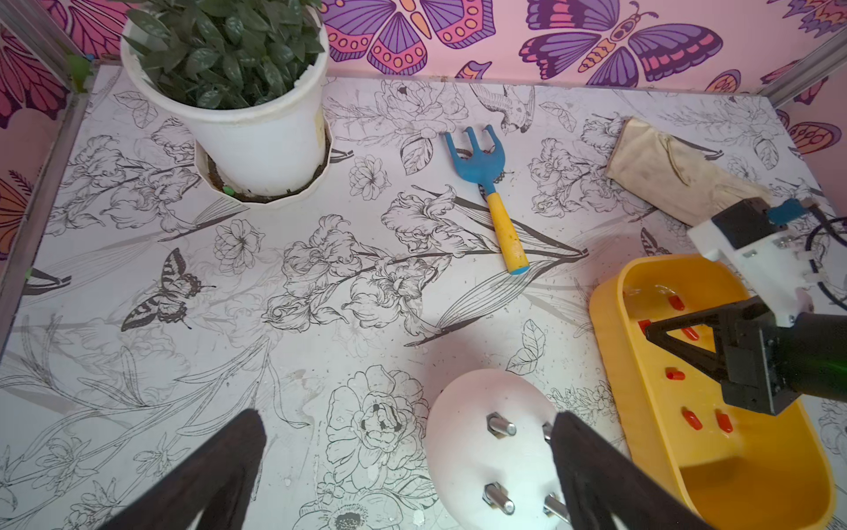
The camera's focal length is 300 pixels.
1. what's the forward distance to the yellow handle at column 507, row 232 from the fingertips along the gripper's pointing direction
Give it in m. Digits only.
0.282
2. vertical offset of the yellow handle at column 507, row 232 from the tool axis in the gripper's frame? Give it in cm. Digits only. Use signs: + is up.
-5.0
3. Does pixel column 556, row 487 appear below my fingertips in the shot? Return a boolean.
true
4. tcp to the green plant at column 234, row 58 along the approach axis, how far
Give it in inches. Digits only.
8.3
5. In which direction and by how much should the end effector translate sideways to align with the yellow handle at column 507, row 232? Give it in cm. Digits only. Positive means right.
12.2
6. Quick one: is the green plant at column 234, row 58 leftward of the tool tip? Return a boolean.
true
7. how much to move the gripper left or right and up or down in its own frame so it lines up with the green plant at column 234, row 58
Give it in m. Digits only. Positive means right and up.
-0.136, 0.115
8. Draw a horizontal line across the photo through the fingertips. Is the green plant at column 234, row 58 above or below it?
above
